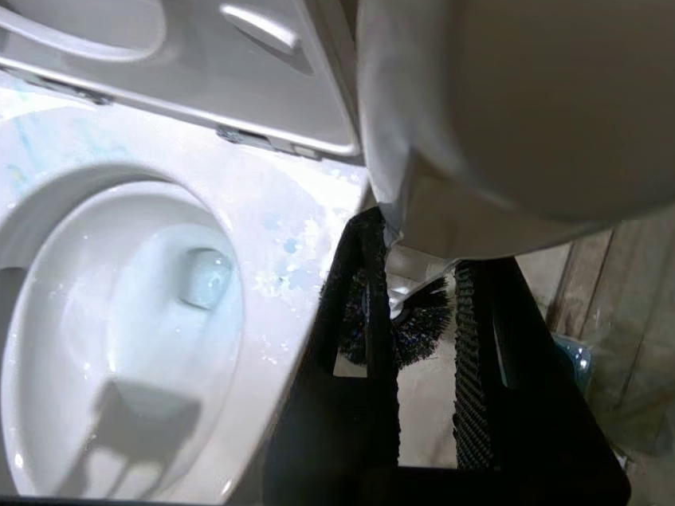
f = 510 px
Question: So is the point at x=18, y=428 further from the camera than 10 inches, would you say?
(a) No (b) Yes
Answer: b

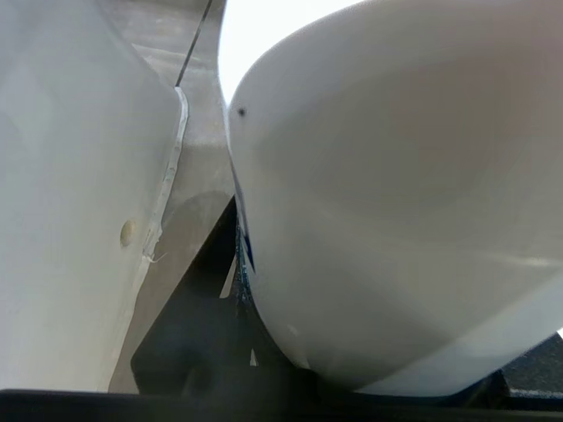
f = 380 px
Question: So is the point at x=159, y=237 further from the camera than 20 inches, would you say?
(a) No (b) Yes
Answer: a

